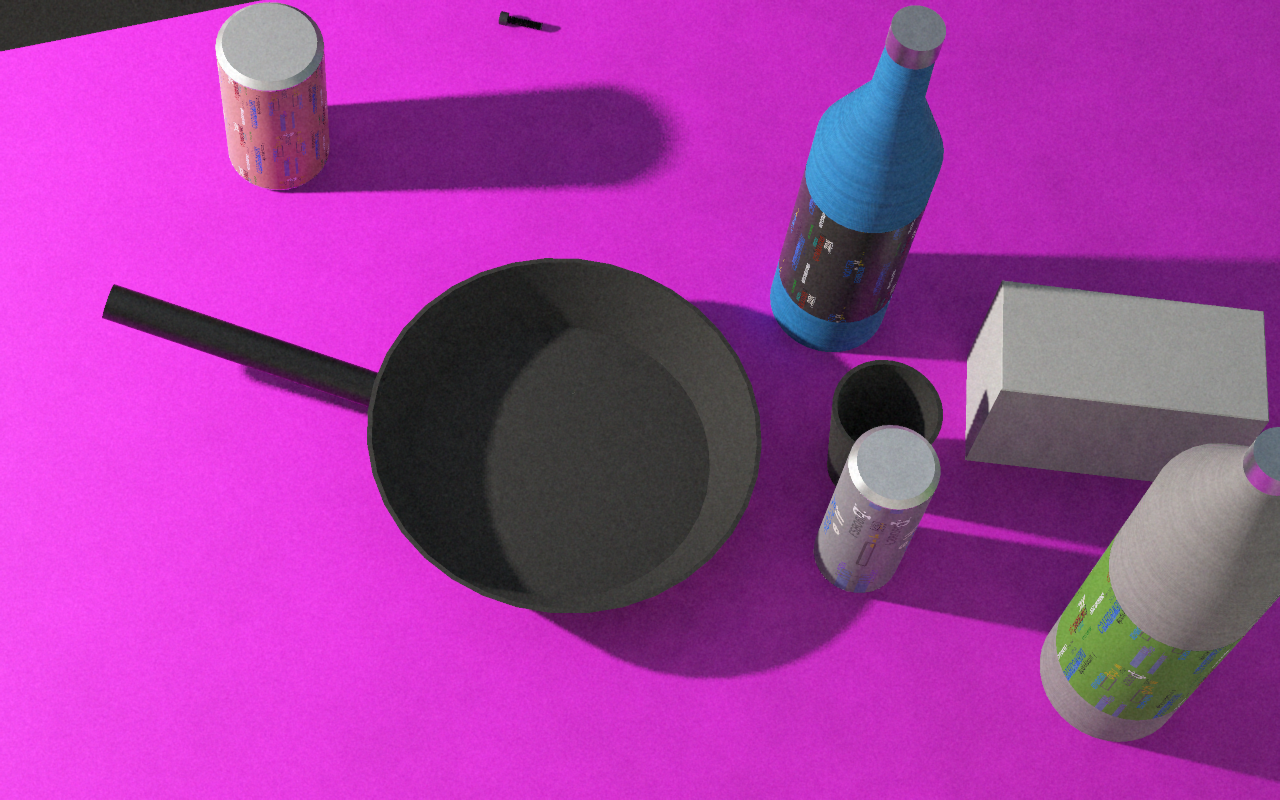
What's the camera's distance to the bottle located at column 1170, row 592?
120 cm
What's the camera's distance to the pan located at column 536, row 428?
144 cm
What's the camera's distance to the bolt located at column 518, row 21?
157 cm
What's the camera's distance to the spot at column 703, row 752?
136 cm
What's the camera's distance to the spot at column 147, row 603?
137 cm
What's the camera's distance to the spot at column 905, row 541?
135 cm
